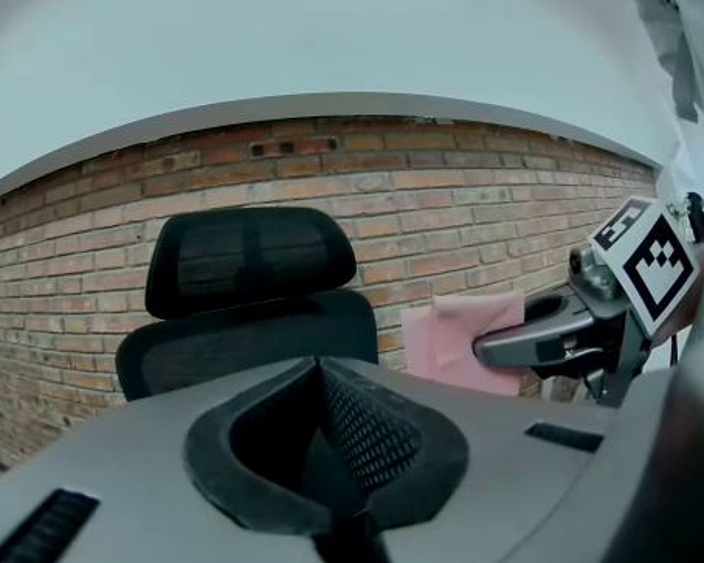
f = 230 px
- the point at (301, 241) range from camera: 425 mm
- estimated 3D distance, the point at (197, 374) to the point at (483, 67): 1127 mm
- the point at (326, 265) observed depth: 457 mm
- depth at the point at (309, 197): 570 mm
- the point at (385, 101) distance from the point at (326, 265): 450 mm
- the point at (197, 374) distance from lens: 372 mm
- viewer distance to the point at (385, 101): 491 mm
